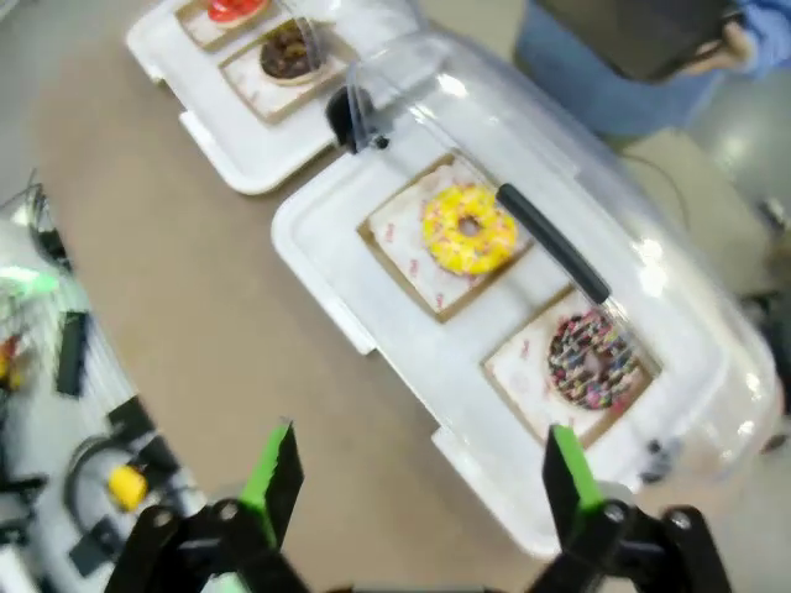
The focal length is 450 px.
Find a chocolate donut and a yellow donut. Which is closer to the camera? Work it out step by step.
Chocolate donut: pixel (591, 361), depth: about 39.2 cm
Yellow donut: pixel (471, 235), depth: about 44.5 cm
Comparison: 39.2 < 44.5
Answer: chocolate donut
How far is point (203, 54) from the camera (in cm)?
52.9
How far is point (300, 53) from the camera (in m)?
0.492
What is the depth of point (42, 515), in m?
0.568
